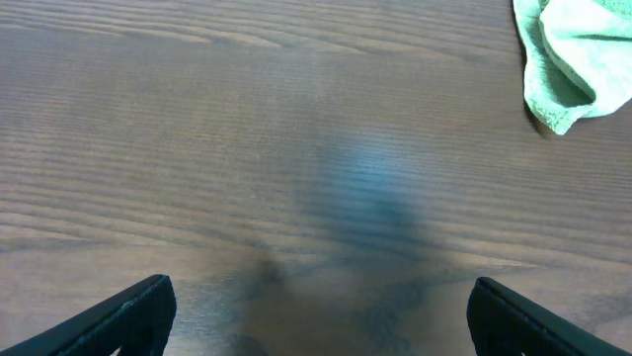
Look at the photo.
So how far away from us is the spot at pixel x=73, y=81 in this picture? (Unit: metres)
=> That's 0.247 metres.
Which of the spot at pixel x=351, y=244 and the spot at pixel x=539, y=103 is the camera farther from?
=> I'd go with the spot at pixel x=539, y=103.
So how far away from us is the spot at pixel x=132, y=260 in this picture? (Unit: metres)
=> Roughly 0.182 metres from the viewpoint.
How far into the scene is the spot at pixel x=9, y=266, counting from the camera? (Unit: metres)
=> It's 0.177 metres away.
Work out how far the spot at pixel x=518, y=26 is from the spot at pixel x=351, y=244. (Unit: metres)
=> Best guess: 0.277 metres.
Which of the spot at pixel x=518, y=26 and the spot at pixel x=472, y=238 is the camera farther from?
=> Looks like the spot at pixel x=518, y=26.
